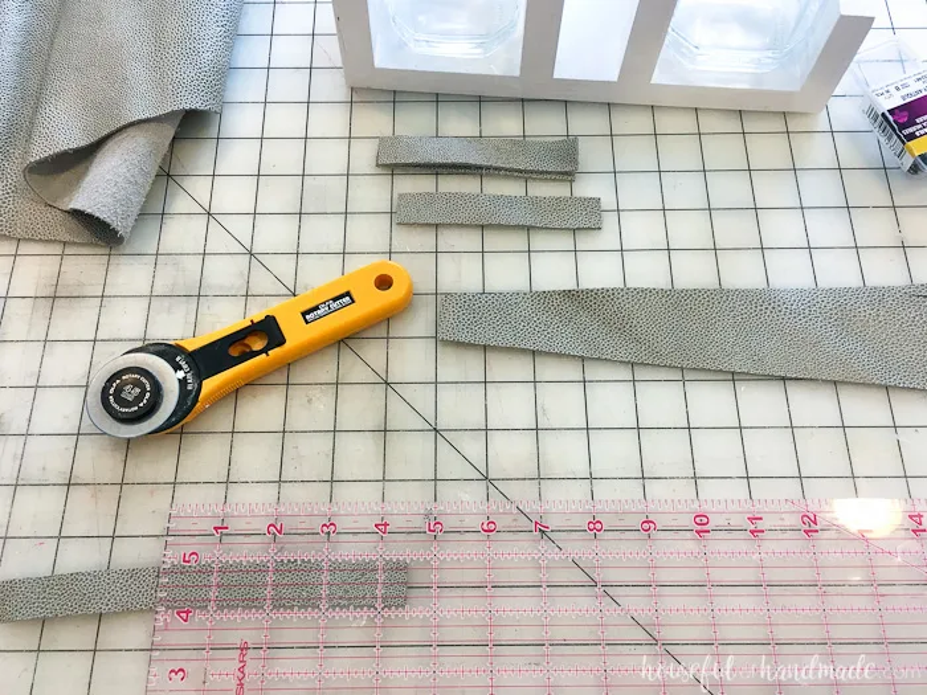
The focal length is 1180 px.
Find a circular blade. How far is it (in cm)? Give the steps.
Pixel: (133, 379)
Opposite edges: (89, 416), (175, 373)
Size in the image = sqrt((175 - 89)**2 + (416 - 373)**2) = 96 px
Physical size ~ 4.7 cm
Distance from the camera = focal length * physical size / size in the image = 1180 * 4.7 / 96 = 57.8 cm
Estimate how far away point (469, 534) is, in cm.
57.2
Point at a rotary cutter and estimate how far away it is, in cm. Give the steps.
Pixel: (237, 354)
Opposite edges: (89, 415), (409, 279)
Size in the image = sqrt((409 - 89)**2 + (415 - 279)**2) = 348 px
Physical size ~ 17.2 cm
Distance from the camera = focal length * physical size / size in the image = 1180 * 17.2 / 348 = 58.3 cm
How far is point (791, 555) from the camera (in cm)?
56.8
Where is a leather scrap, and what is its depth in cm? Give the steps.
Pixel: (482, 156)
Opposite edges: (376, 154), (578, 159)
Size in the image = sqrt((578 - 376)**2 + (159 - 154)**2) = 202 px
Physical size ~ 10.9 cm
Distance from the camera = focal length * physical size / size in the image = 1180 * 10.9 / 202 = 63.7 cm
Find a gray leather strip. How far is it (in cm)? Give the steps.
Pixel: (499, 209)
Opposite edges: (396, 207), (600, 215)
Size in the image = sqrt((600 - 396)**2 + (215 - 207)**2) = 204 px
Physical size ~ 10.9 cm
Distance from the camera = focal length * physical size / size in the image = 1180 * 10.9 / 204 = 63.0 cm
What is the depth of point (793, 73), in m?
0.633
